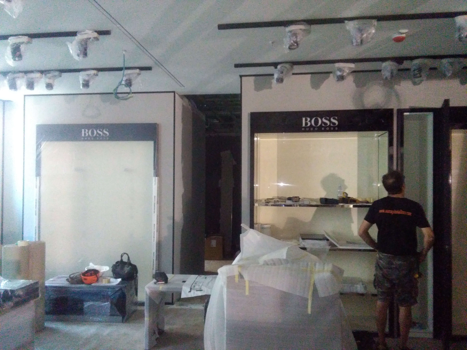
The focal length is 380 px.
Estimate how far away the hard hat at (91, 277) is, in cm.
458.1
